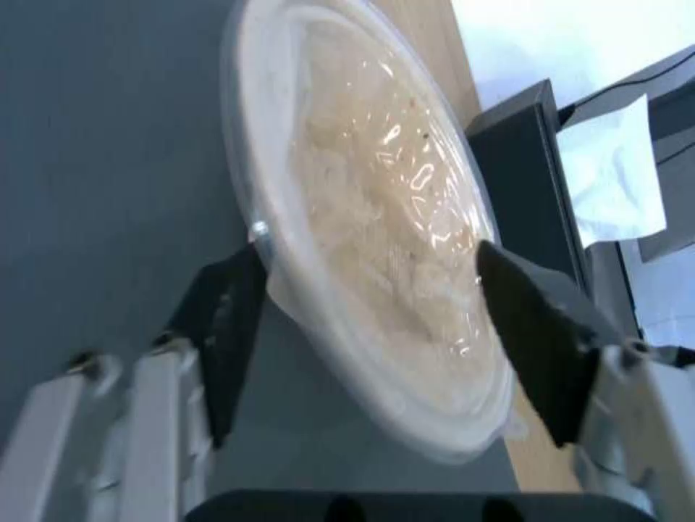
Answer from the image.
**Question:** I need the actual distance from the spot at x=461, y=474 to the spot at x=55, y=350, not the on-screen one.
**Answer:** 27.8 centimetres

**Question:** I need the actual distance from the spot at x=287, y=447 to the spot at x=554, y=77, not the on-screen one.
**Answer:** 48.2 centimetres

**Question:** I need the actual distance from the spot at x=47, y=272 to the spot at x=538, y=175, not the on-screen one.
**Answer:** 39.0 centimetres

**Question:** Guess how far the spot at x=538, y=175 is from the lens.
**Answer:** 36.0 centimetres

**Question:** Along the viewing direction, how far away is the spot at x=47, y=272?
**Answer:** 11.0 centimetres

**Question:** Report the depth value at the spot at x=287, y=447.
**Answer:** 16.8 centimetres

